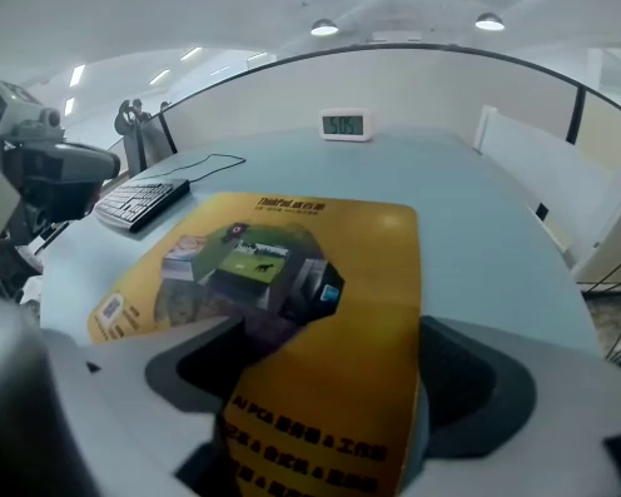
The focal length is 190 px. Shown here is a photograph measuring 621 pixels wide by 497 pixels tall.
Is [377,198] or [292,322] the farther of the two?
[377,198]

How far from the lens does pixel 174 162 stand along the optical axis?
24.03 inches

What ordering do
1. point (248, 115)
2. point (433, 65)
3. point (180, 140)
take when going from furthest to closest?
point (180, 140) > point (248, 115) > point (433, 65)

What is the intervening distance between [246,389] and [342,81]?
692 millimetres

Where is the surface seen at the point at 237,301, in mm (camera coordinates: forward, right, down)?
(137, -55, 40)

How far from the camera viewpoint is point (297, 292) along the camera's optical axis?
0.135 metres

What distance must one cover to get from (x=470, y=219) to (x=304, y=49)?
6426 millimetres

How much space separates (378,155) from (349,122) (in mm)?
132

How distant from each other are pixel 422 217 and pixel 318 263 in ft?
0.395

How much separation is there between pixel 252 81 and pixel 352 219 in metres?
0.720

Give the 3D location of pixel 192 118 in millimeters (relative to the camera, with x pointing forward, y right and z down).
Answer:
(716, -600, -615)

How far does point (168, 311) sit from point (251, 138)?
0.670 meters

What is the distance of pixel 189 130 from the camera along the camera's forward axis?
0.774m

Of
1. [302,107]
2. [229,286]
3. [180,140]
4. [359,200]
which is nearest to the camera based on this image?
[229,286]

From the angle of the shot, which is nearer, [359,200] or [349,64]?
[359,200]

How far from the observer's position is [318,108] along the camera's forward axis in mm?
526

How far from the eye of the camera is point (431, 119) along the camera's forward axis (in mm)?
417

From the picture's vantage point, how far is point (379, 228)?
16.6cm

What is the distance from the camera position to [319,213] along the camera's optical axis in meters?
0.196

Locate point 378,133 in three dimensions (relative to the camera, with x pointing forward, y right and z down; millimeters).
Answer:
(428, 183, -310)

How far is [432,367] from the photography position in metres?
0.066

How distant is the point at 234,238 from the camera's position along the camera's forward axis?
0.190m

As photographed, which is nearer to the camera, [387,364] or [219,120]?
[387,364]
